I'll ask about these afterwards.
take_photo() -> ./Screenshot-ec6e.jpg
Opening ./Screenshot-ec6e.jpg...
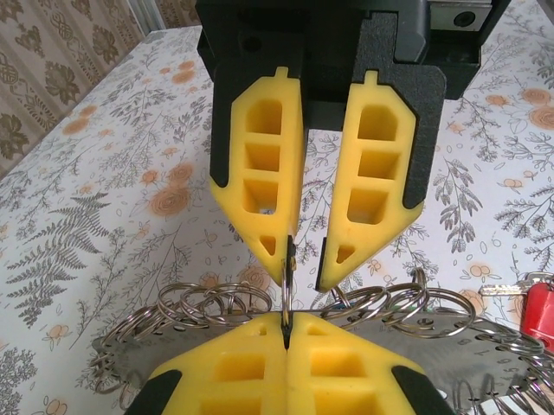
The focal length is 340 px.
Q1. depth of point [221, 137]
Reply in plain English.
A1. Approximately 0.102 m.

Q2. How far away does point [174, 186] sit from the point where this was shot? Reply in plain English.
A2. 0.373 m.

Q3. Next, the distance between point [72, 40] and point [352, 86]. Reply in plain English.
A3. Roughly 0.679 m.

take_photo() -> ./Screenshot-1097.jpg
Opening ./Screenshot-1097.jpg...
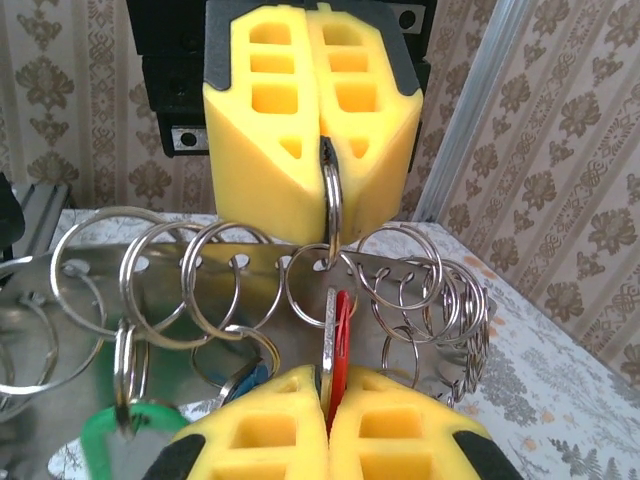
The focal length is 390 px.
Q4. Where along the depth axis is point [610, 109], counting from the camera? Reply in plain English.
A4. Point [610, 109] sits about 0.588 m away.

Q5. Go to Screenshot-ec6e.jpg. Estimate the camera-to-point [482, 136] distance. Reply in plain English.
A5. About 0.337 m.

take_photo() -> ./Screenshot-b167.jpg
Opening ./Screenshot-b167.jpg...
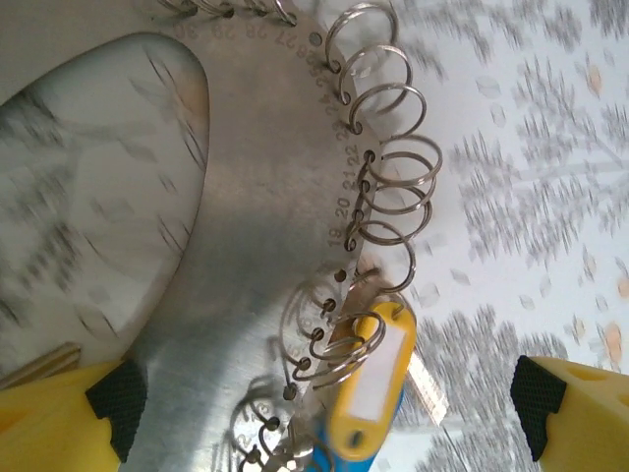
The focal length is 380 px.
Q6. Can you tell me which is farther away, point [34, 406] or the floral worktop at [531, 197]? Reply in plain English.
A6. The floral worktop at [531, 197].

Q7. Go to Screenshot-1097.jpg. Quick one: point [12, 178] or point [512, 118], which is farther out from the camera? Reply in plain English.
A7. I think point [512, 118].

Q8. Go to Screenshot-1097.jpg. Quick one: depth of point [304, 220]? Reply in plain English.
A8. 0.079 m from the camera.

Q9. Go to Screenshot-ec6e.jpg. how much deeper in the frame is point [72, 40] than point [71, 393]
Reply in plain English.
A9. Roughly 0.346 m farther from the camera.

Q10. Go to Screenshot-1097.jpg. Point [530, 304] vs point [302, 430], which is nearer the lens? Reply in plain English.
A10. point [302, 430]

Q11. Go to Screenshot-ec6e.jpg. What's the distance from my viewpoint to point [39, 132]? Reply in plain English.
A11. Somewhere near 0.536 m.

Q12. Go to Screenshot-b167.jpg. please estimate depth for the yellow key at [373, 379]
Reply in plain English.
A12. About 0.121 m from the camera.

